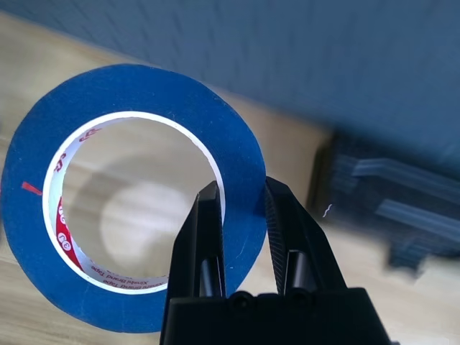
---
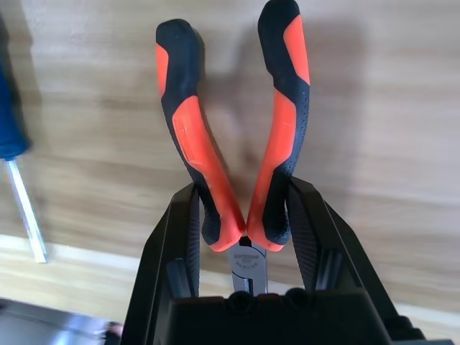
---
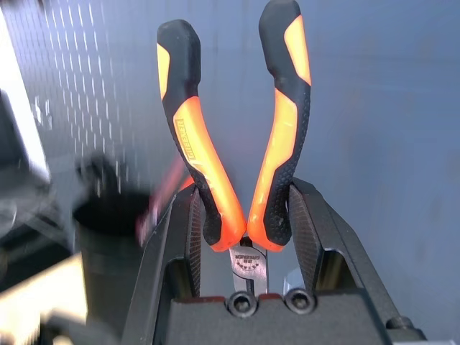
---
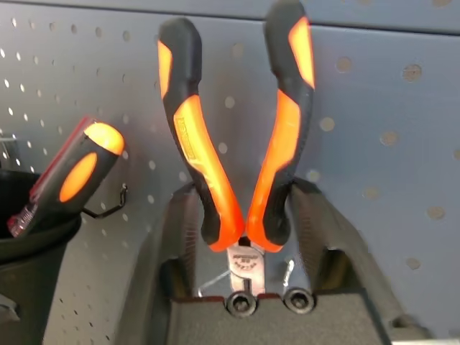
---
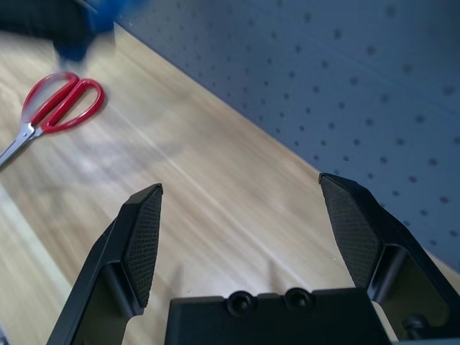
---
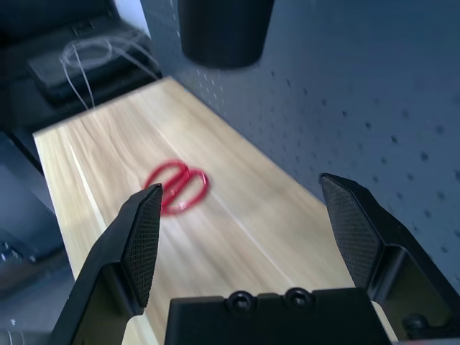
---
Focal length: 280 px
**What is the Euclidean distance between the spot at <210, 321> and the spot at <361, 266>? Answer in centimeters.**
~6 cm

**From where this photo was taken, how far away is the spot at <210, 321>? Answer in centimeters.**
~6 cm

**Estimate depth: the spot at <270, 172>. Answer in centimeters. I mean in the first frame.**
~25 cm

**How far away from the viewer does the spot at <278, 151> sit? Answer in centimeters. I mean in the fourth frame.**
~11 cm

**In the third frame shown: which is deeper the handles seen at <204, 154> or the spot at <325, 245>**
The handles seen at <204, 154>

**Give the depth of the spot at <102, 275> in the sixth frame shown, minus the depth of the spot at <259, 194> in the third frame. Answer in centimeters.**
-4 cm

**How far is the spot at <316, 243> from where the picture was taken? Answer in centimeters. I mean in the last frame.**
~31 cm

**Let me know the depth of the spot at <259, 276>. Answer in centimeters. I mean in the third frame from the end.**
~14 cm

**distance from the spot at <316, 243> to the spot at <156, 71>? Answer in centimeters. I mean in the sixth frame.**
~70 cm

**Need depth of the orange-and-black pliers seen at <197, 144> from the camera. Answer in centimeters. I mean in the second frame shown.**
~12 cm

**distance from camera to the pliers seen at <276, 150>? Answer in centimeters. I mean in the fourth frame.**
~11 cm

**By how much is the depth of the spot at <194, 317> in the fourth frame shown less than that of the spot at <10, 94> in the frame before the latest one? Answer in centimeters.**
27 cm

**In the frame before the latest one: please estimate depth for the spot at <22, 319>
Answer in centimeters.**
~22 cm

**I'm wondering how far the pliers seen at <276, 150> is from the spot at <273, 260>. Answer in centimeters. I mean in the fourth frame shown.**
~10 cm

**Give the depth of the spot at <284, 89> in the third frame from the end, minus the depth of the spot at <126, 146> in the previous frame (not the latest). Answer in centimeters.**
-20 cm

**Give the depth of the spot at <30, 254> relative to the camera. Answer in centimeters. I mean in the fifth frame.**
~25 cm

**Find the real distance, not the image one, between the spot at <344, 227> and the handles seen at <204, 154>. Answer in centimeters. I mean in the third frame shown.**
~5 cm

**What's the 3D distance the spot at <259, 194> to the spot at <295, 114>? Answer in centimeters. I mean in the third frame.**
~3 cm

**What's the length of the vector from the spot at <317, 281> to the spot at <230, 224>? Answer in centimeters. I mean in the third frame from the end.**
~4 cm

